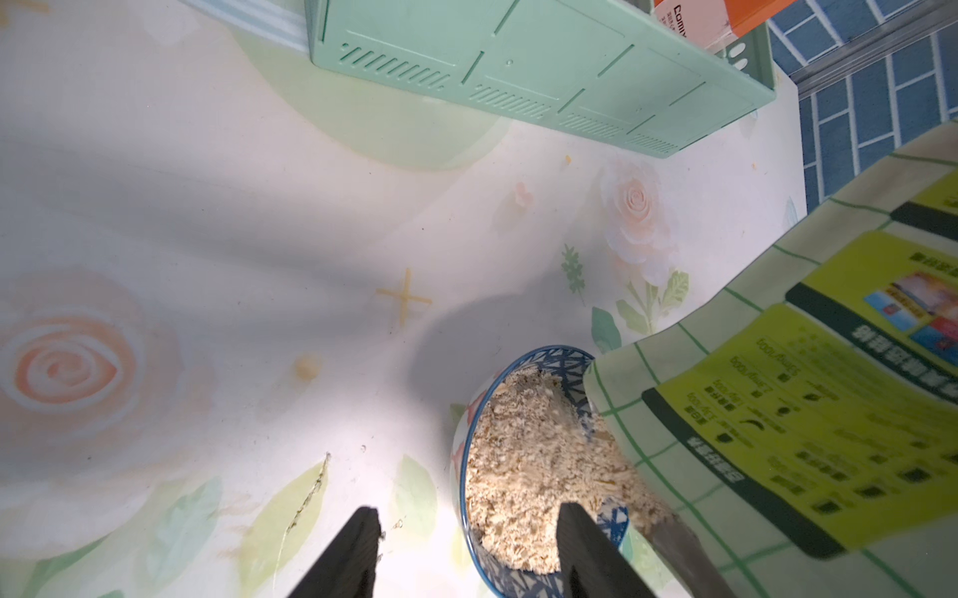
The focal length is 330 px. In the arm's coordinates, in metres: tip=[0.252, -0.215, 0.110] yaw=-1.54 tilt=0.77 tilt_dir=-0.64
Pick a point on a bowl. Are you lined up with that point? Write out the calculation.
Bowl: at (560, 360)
Going straight down, the gripper lands at: (373, 439)
Error right in the picture ~ 0.091 m
Error up in the picture ~ 0.039 m
Picture right, in the arm's axes = (cos(yaw), sin(yaw)) = (cos(-1.54), sin(-1.54)) = (0.031, -1.000)
Picture up, in the arm's axes = (-sin(yaw), cos(yaw)) = (1.000, 0.031)
Move = error right * picture right + error up * picture up = 0.091 * (0.031, -1.000) + 0.039 * (1.000, 0.031) = (0.042, -0.090) m
New position = tip + move = (0.252, -0.215) + (0.042, -0.090) = (0.294, -0.305) m
Length of the move = sqrt(0.042**2 + (-0.090)**2) = 0.099 m
Lined up (within 0.02 m)? 0.099 >= 0.02, so no
